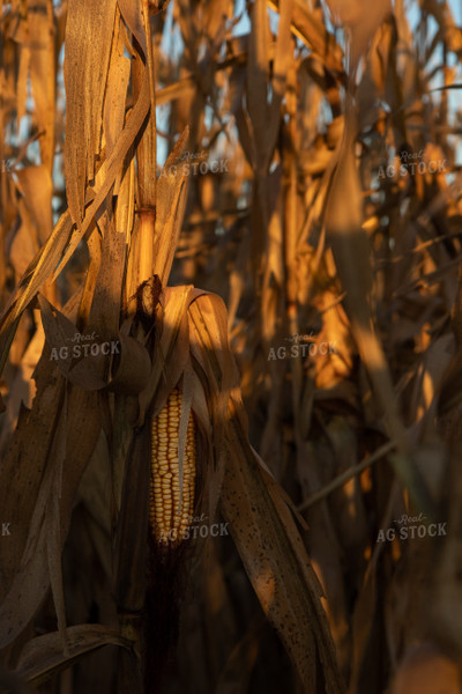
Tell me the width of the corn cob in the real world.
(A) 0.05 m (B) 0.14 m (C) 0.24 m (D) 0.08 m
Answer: (A)
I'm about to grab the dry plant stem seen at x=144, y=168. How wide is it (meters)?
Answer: 0.02 m
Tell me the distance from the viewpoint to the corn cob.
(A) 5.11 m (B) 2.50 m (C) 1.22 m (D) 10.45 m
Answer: (C)
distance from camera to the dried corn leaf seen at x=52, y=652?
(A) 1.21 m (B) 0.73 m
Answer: (A)
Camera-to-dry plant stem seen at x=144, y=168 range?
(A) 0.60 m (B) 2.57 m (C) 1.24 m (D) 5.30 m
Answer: (C)
